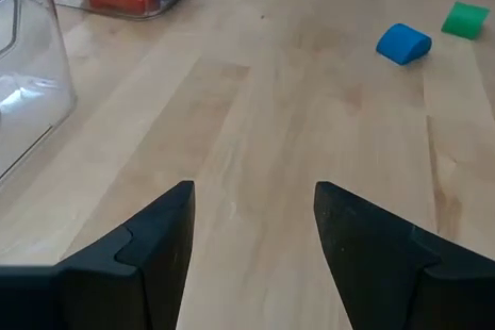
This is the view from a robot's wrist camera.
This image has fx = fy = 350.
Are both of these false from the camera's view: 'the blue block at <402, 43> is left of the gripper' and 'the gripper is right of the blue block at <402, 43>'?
yes
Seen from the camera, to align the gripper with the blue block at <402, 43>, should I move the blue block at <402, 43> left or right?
left
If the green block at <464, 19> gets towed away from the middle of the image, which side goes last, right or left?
left
